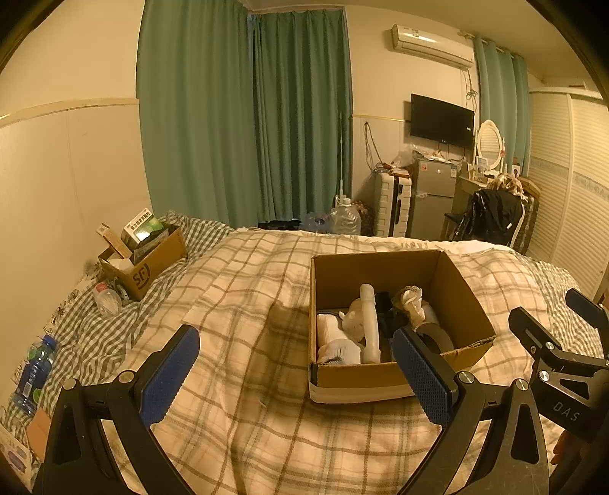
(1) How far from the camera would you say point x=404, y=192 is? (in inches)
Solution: I'd say 68.7 inches.
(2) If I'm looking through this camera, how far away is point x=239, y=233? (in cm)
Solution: Depth: 62.0 centimetres.
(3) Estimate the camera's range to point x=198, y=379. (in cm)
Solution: Point x=198, y=379 sits about 25.1 centimetres away.
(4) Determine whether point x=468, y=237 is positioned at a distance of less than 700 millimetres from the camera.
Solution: No
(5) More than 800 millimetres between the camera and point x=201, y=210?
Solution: Yes
